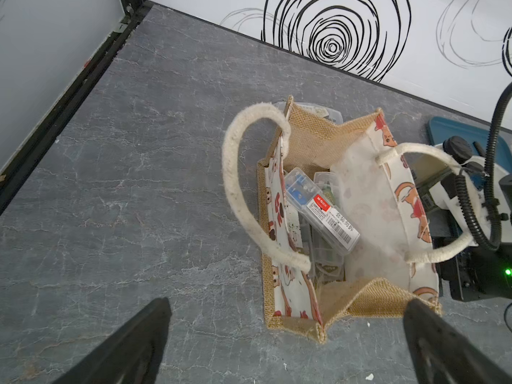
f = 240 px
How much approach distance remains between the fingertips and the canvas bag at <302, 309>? 8.1 cm
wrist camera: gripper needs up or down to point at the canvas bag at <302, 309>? Down
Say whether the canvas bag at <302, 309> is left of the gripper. No
